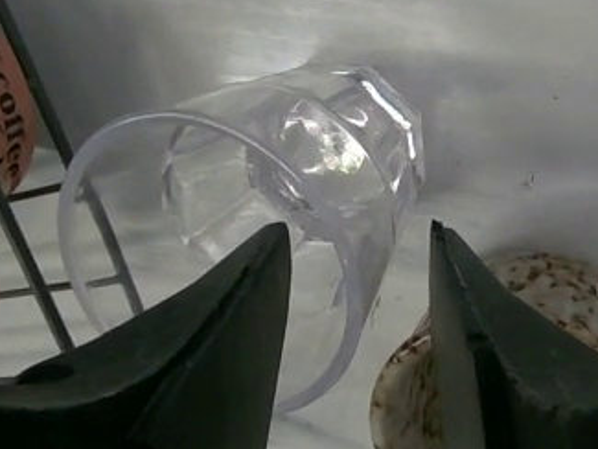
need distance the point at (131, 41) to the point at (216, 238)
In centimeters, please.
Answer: 6.3
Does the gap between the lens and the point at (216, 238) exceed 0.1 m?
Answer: yes
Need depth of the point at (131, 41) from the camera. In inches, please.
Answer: 8.3
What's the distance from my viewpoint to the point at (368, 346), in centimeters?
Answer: 22.2
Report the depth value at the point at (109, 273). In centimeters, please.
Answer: 24.9
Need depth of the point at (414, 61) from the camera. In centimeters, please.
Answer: 17.7
